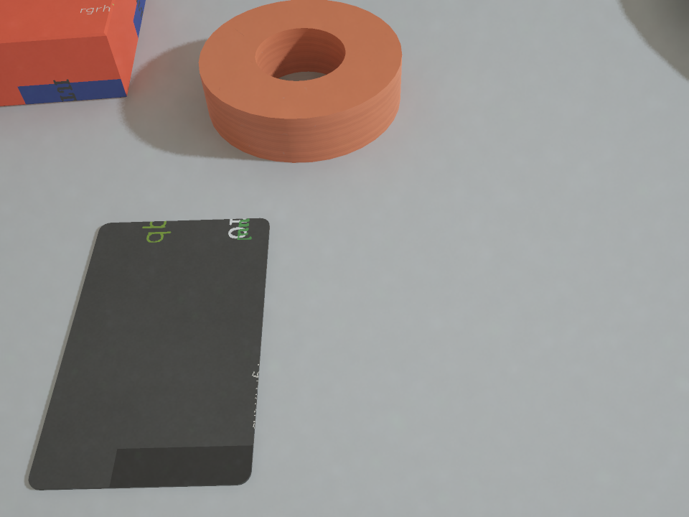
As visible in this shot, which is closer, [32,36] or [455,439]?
[455,439]

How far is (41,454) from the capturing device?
17.0cm

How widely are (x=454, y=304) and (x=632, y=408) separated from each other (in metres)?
0.05

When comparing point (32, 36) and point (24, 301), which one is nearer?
point (24, 301)

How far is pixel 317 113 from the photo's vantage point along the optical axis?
0.727 feet

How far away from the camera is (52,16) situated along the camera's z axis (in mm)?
247

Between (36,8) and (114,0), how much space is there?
0.03 metres

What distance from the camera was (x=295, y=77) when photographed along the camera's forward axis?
26.6cm

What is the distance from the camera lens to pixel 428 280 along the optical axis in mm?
201

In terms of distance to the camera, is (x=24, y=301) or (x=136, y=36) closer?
(x=24, y=301)

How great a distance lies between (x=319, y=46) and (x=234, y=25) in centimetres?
3.3

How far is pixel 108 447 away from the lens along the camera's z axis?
17.0 centimetres

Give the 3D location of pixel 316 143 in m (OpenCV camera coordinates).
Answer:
(-0.009, -0.038, 0.229)

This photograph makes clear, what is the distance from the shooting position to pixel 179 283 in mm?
202

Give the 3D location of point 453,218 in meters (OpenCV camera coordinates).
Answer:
(0.034, -0.013, 0.217)

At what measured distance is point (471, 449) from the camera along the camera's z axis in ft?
0.55

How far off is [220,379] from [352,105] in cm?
9.8
